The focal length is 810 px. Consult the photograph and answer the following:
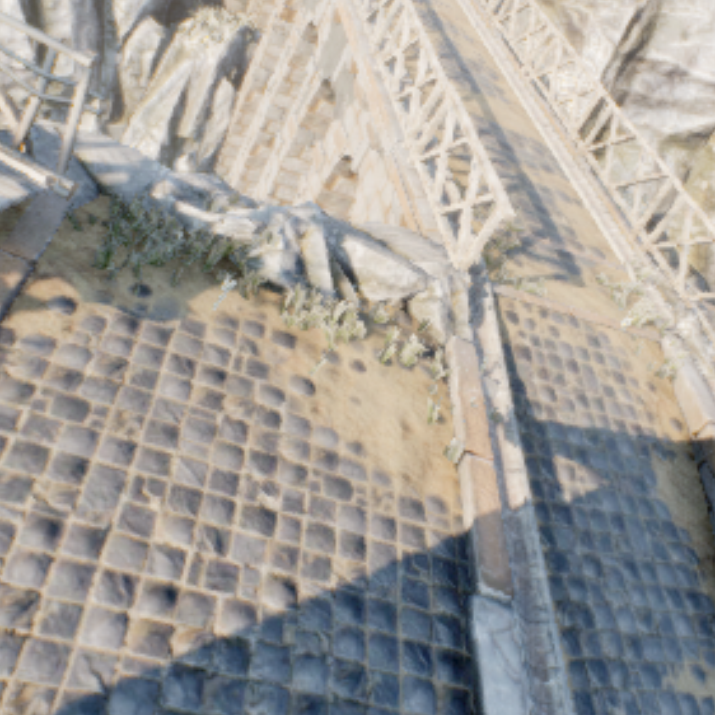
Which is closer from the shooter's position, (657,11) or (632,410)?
(632,410)

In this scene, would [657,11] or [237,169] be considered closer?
[237,169]

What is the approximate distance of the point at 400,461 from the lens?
22.7 feet

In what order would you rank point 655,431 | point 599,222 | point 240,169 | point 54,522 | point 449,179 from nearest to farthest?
point 54,522 → point 655,431 → point 449,179 → point 599,222 → point 240,169

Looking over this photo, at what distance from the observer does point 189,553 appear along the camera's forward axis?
18.0 ft

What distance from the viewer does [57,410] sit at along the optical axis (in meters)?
5.83

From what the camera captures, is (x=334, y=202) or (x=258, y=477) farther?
(x=334, y=202)

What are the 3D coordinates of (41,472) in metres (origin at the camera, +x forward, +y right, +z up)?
(5.45, -1.96, -0.69)

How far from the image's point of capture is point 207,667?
197 inches

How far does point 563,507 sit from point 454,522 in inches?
77.2

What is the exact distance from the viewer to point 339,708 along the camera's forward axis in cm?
515

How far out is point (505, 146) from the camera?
1339 cm

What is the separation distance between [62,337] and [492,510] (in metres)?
3.60

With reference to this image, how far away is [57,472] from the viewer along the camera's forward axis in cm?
550

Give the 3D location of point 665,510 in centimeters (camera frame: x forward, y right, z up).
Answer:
(881, 341, -166)

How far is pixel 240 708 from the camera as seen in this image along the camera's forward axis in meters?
4.90

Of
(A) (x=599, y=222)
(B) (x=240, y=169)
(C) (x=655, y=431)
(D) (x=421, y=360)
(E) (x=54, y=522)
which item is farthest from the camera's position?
(B) (x=240, y=169)

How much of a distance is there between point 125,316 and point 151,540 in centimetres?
207

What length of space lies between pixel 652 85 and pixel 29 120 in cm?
2369

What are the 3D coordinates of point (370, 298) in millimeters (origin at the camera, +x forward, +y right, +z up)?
(8430, 162, 630)

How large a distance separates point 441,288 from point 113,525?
4378 mm

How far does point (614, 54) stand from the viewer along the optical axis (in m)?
24.8

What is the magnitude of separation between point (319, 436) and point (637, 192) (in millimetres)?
8563
